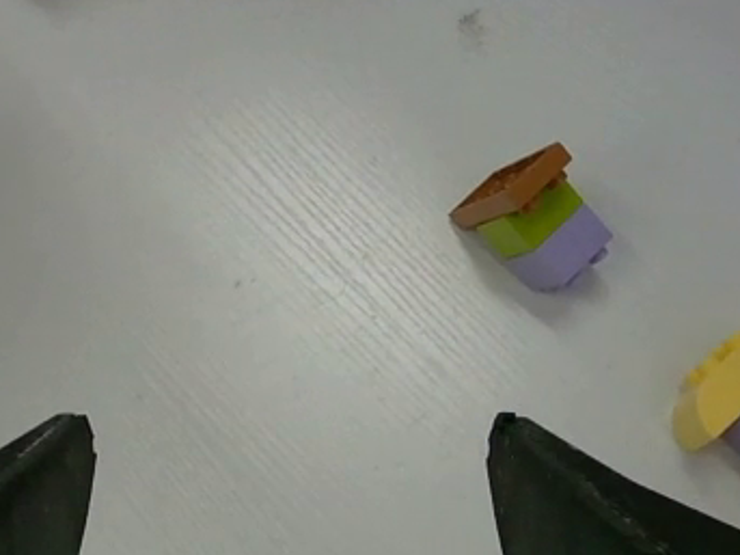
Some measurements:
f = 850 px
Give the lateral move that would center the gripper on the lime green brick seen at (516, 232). Right by 3.6 inches.
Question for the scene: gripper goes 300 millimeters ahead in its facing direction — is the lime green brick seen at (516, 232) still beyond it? No.
